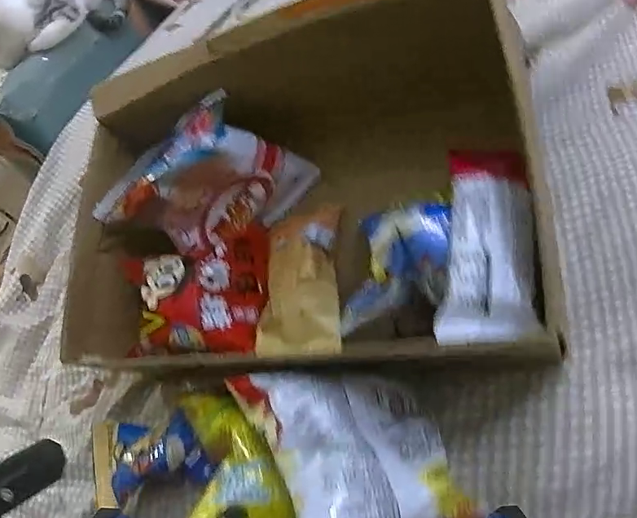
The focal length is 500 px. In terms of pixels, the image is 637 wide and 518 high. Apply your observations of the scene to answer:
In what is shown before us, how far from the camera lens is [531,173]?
0.584 feet

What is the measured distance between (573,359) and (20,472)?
0.827 ft

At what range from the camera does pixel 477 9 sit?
23.5 centimetres

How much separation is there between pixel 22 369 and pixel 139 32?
669mm

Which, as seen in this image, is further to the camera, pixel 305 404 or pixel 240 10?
pixel 240 10

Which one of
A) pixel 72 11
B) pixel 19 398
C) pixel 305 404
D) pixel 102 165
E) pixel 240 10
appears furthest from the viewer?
pixel 240 10

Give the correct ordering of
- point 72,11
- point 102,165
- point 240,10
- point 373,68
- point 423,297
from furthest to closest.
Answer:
point 240,10 > point 72,11 > point 102,165 > point 373,68 > point 423,297

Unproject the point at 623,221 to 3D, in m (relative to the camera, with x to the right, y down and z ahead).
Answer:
(0.175, -0.031, 0.253)

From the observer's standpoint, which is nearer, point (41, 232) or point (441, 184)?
point (441, 184)

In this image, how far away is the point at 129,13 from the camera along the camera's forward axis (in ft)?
2.662

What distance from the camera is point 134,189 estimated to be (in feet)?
1.041

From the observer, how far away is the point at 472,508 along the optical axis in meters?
0.198

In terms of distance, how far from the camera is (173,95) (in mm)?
318

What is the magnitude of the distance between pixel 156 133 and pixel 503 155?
0.804 ft

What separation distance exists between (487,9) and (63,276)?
479 millimetres

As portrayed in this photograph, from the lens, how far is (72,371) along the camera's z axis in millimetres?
400

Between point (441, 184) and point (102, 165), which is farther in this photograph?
point (102, 165)

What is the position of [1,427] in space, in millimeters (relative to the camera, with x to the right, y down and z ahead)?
(-330, 155, 422)

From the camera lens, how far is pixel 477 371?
0.783 feet

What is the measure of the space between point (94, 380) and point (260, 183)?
0.733 feet

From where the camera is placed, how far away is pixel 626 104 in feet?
0.987

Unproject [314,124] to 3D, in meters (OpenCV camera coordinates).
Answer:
(-0.003, -0.099, 0.357)

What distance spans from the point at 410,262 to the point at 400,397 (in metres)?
0.063
